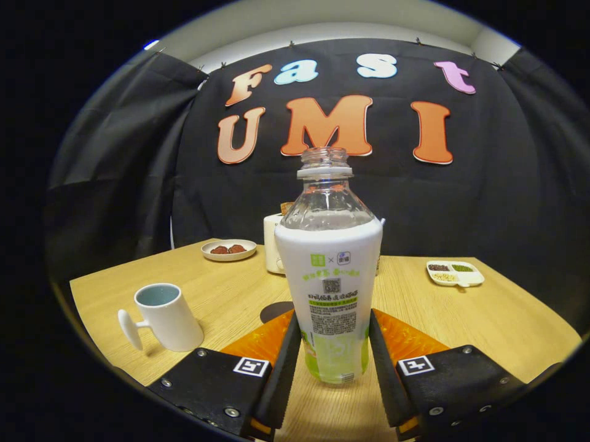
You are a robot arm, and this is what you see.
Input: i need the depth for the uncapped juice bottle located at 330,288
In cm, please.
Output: 9.1 cm
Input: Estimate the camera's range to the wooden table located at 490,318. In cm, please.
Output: 17.8 cm
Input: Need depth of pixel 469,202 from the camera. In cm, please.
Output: 49.7 cm
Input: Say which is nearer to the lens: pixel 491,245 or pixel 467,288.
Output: pixel 467,288
